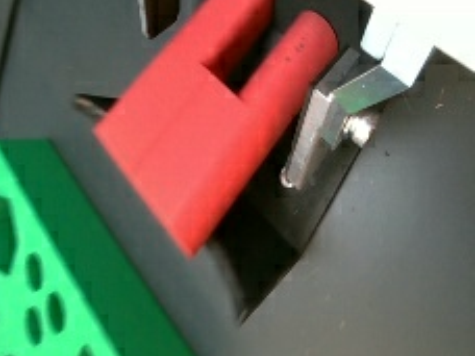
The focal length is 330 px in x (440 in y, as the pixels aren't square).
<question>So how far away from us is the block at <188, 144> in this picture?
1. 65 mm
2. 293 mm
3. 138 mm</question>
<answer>3.</answer>
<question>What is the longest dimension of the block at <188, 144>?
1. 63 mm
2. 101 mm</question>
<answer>2.</answer>
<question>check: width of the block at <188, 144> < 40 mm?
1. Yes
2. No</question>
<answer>2.</answer>
